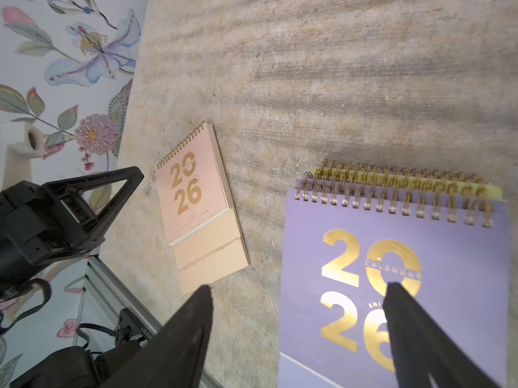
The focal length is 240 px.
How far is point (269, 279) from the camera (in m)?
0.291
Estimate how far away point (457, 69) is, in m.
0.208
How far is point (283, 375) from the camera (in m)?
0.201
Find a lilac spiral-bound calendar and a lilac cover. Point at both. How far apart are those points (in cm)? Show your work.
Lilac spiral-bound calendar: pixel (416, 228), depth ≈ 15.3 cm
Lilac cover: pixel (463, 253), depth ≈ 14.0 cm
Gap across the image ≈ 2.3 cm
Depth gap = 15.3 - 14.0 = 1.3 cm
Straight-line distance = sqrt(gap across the image^2 + depth gap^2) = sqrt(2.3^2 + 1.3^2) = 2.6 cm
